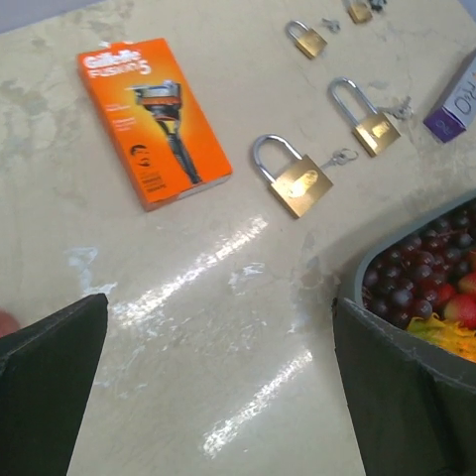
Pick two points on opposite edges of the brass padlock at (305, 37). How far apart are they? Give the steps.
Real span ≈ 6.4 cm
Edges: (289, 21), (321, 53)
Span in the image = √((321 − 289)² + (53 − 21)²) = 45 px
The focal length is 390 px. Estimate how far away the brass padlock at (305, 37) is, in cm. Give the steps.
Distance from the camera = focal length × real span / span in the image = 390 × 6.4 / 45 = 55.5 cm
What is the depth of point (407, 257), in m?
0.420
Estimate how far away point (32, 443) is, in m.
0.094
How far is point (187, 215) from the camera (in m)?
0.409
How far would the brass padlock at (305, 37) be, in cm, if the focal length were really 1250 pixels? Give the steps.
Distance from the camera = focal length × real span / span in the image = 1250 × 6.4 / 45 = 177.8 cm
